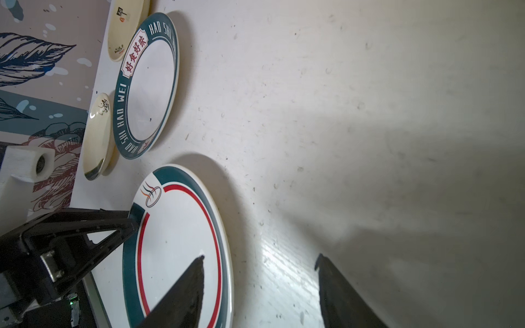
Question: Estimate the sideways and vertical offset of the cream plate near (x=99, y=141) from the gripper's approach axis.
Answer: left 330 mm, down 44 mm

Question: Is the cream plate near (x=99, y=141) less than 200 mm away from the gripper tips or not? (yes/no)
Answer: no

